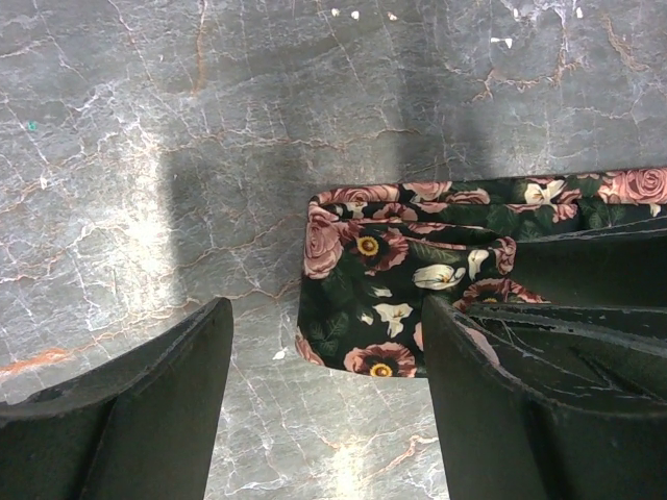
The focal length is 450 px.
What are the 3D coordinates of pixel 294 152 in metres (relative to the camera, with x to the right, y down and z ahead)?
(-0.014, -0.036, 0.166)

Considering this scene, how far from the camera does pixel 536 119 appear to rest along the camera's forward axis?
18.2 cm

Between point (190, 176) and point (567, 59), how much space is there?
0.503ft

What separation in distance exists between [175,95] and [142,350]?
0.093m

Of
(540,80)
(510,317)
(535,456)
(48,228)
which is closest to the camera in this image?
(535,456)

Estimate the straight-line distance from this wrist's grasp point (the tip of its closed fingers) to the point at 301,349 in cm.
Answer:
2.2

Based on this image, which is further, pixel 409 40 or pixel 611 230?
pixel 409 40

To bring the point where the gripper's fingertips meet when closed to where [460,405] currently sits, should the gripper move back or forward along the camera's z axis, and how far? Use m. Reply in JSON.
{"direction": "back", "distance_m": 0.045}

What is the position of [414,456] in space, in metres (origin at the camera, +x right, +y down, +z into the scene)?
(0.038, 0.099, 0.214)

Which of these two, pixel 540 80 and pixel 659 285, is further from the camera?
pixel 540 80

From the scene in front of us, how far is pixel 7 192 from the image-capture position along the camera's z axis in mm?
149

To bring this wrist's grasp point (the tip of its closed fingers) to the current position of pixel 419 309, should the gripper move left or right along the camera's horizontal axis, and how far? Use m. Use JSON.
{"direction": "right", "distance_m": 0.030}

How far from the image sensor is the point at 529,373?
0.085 metres

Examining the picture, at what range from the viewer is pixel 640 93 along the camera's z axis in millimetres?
189

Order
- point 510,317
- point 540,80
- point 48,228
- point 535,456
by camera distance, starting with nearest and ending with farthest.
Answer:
point 535,456
point 510,317
point 48,228
point 540,80

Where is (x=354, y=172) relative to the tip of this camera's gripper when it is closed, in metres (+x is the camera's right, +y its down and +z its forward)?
(0.011, -0.049, 0.023)

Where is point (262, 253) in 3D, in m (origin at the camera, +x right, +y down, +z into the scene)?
(-0.027, 0.001, 0.173)

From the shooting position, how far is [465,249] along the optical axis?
0.459 ft

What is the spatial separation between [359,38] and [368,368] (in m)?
0.116

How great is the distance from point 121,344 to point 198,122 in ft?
0.290

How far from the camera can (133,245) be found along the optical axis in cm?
16.2

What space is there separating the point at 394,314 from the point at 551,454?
3.37 inches

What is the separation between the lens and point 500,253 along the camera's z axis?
0.140 m

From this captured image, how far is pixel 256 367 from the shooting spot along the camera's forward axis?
0.185 meters

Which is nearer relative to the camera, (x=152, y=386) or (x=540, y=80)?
(x=152, y=386)

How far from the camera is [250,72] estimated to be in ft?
0.510

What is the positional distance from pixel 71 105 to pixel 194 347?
0.097m
